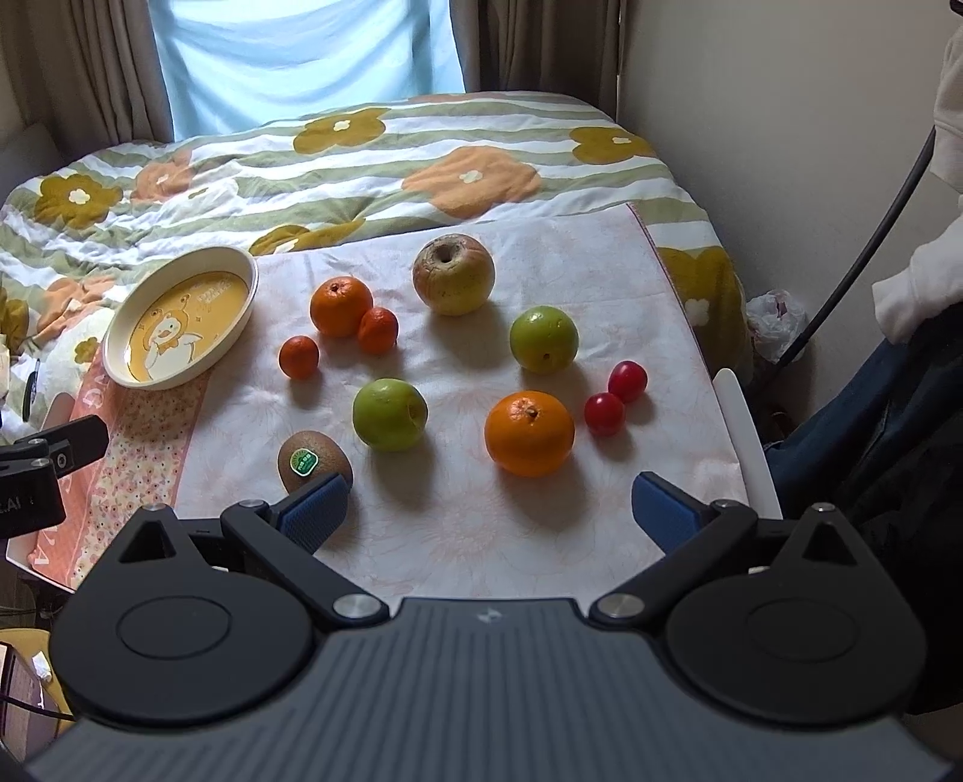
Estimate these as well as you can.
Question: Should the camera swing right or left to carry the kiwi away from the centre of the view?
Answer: Right.

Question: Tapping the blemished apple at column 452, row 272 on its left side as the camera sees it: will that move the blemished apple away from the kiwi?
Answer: Yes.

